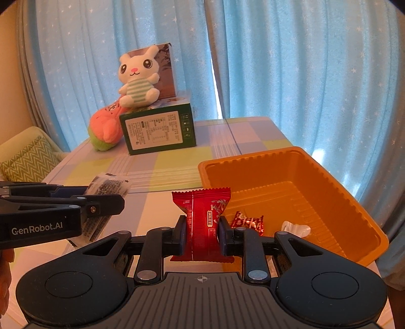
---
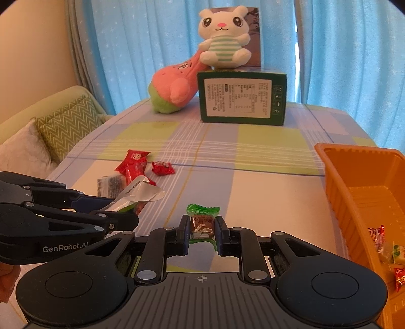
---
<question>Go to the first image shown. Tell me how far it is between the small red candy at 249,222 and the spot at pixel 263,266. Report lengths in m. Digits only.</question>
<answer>0.222</answer>
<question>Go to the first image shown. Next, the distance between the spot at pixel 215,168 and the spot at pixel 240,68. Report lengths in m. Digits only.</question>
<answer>0.553</answer>
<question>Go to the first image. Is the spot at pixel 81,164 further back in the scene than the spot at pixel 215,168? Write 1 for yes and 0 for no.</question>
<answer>1</answer>
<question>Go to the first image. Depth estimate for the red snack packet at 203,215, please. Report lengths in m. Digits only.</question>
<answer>0.132</answer>
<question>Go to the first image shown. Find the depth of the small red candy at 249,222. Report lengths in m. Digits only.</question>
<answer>0.275</answer>
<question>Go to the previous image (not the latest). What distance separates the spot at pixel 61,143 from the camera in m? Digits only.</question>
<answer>1.197</answer>
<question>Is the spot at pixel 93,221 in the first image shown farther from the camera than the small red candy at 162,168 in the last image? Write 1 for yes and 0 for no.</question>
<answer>0</answer>
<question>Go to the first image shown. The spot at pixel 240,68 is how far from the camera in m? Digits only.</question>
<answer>0.675</answer>
